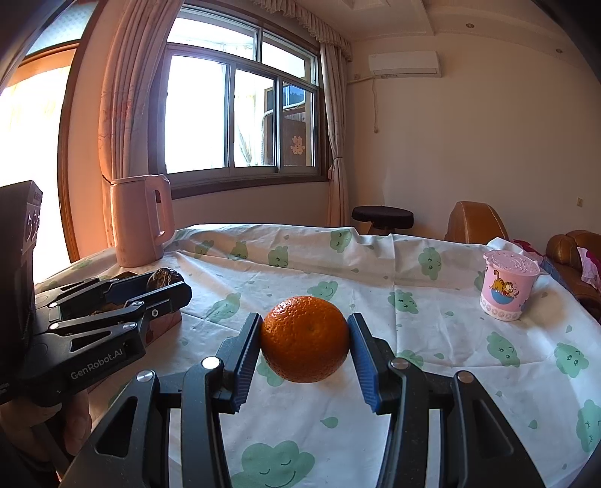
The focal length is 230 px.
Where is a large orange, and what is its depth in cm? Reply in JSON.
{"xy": [303, 331], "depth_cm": 10.1}
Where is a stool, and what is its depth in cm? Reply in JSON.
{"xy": [385, 219], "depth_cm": 193.3}
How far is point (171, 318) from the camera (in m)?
0.261
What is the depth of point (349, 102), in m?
2.215
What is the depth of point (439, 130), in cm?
177.6
